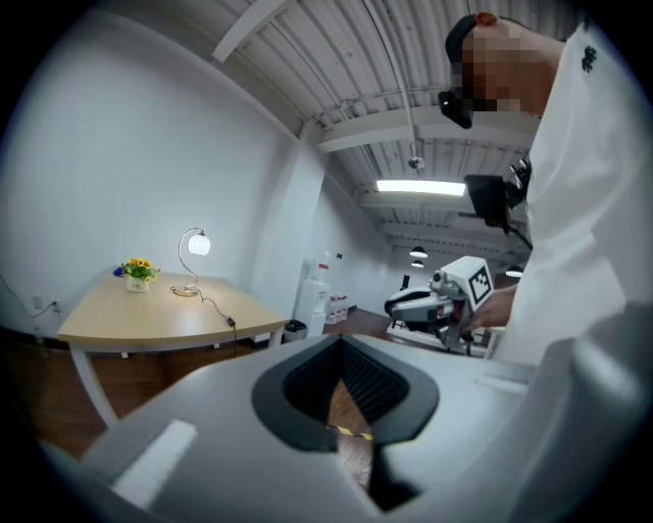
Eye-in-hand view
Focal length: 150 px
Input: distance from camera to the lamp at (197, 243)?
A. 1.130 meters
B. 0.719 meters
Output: B
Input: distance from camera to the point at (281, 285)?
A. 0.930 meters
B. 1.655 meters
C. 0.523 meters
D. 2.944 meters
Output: B
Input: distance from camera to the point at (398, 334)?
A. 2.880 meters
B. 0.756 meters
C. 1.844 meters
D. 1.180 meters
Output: A
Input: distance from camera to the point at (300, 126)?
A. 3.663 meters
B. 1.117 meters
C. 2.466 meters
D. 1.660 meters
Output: D
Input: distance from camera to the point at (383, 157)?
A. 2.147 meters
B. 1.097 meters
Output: A
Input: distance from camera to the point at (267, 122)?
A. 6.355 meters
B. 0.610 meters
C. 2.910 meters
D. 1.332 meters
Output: D
